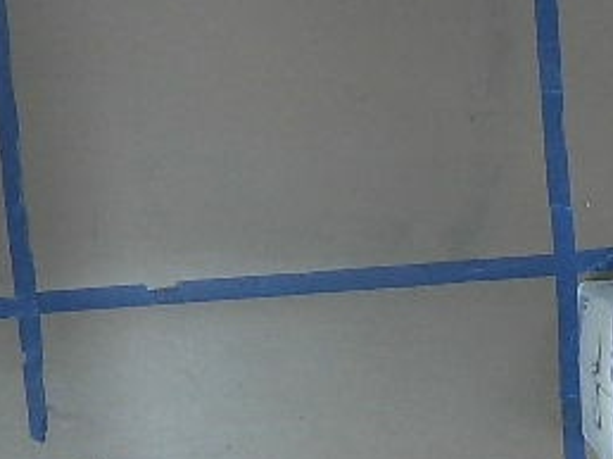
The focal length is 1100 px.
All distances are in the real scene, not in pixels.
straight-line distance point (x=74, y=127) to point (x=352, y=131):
0.124 metres
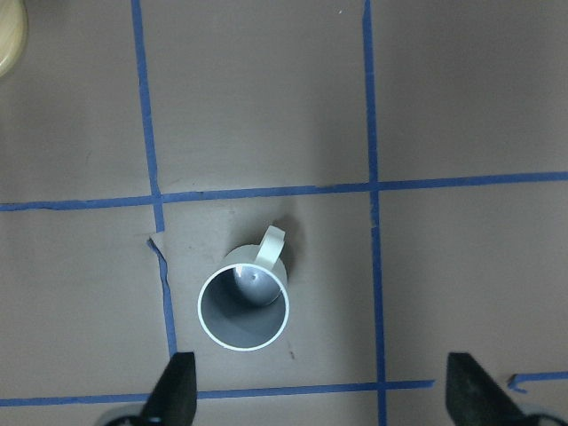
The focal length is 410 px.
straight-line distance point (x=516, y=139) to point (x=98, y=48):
0.421 metres
